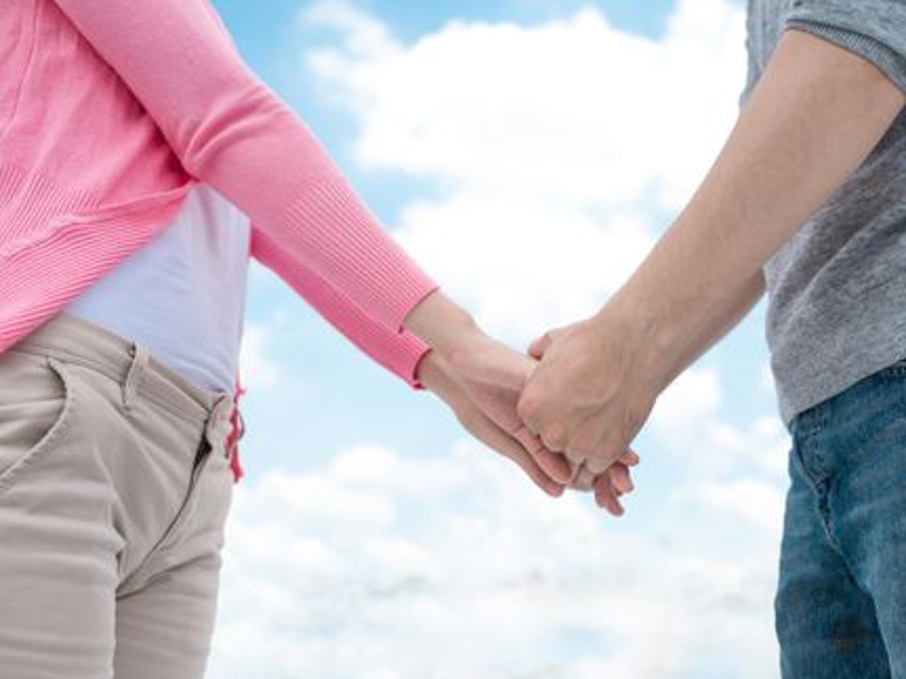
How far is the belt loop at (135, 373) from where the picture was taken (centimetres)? 139.4 cm
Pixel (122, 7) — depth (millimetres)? 1501 mm
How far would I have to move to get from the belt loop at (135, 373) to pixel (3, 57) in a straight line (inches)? 11.3 in
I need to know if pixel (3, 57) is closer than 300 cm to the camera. yes
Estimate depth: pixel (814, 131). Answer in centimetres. 131.9 cm
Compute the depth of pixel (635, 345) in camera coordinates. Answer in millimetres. 1516 mm
